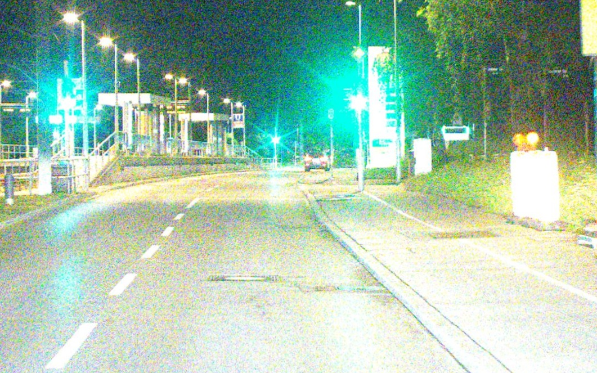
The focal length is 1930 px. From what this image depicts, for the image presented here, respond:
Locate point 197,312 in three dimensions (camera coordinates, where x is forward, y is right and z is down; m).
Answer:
(17.80, -0.94, 1.16)

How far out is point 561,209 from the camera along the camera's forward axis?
29180 mm

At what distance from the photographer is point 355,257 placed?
26566 millimetres

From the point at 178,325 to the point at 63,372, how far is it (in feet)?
11.7

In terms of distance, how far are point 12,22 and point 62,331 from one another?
3236 cm

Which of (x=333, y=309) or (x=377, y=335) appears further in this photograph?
(x=333, y=309)

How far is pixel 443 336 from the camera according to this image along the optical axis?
51.3 feet

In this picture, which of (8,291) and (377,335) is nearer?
(377,335)

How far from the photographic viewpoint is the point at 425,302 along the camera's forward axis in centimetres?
1791

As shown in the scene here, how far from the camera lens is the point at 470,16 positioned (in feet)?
198

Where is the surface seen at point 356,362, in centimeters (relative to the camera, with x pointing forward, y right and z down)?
(1377, 41, 124)

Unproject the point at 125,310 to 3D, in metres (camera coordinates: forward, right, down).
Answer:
(17.75, -1.59, 1.14)

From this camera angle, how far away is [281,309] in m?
17.9

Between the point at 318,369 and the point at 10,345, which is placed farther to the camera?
the point at 10,345

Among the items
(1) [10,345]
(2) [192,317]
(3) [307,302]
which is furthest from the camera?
(3) [307,302]

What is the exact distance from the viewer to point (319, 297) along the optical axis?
64.3ft

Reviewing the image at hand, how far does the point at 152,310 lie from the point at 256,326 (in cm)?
164

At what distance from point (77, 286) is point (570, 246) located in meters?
7.97

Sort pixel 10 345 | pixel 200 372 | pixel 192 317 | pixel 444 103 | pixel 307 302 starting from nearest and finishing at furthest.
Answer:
pixel 200 372
pixel 10 345
pixel 192 317
pixel 307 302
pixel 444 103

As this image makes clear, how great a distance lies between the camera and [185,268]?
23991 millimetres

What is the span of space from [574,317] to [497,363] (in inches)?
133

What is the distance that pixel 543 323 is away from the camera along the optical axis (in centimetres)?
1563

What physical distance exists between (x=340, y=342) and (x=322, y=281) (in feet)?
22.3
